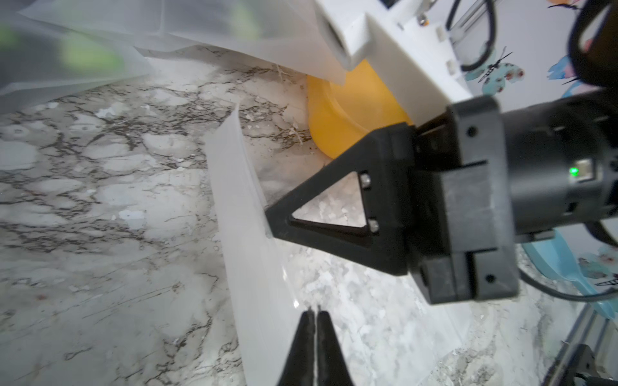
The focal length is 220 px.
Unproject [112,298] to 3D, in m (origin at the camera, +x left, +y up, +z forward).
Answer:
(0.132, -0.063, 0.142)

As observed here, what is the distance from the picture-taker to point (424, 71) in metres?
0.10

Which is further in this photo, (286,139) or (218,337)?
(286,139)

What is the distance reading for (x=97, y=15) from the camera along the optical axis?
164mm

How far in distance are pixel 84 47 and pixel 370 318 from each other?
0.32 m

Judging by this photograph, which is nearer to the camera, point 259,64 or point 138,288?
point 138,288

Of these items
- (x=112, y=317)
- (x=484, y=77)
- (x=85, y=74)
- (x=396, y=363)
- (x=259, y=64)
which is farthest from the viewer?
(x=484, y=77)

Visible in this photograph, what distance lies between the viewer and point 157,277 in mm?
156

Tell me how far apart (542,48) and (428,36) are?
0.74 m

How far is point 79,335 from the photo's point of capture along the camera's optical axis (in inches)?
5.14

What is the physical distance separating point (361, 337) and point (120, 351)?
0.618 feet

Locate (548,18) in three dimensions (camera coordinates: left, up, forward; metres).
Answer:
(-0.579, 0.411, 0.530)

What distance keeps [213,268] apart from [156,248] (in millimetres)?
43

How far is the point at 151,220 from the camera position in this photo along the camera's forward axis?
0.17 metres

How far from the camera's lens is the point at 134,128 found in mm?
185

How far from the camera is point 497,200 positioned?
0.229ft

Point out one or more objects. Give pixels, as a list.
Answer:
- clear zip-top bag (240,200)

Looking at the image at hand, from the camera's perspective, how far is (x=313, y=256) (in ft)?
0.71
